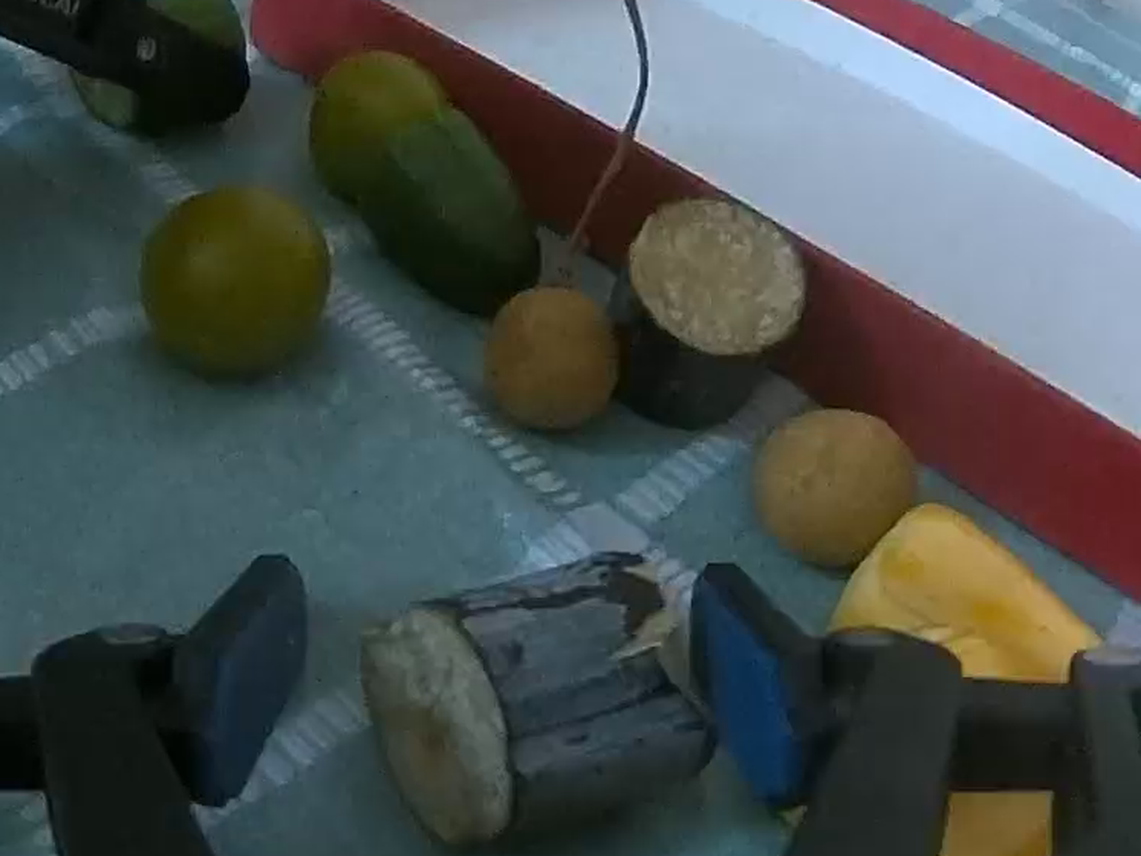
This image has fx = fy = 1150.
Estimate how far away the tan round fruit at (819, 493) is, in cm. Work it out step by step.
True size ≈ 2.9 cm
Endpoints: (774, 538), (888, 425)
Size in the image = √((888 − 774)² + (538 − 425)²) = 161 px
Depth = focal length × true size ÷ size in the image = 1150 × 2.9 ÷ 161 = 20.7 cm
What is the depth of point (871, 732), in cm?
7.7
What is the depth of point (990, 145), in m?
0.366
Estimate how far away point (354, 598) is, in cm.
17.4
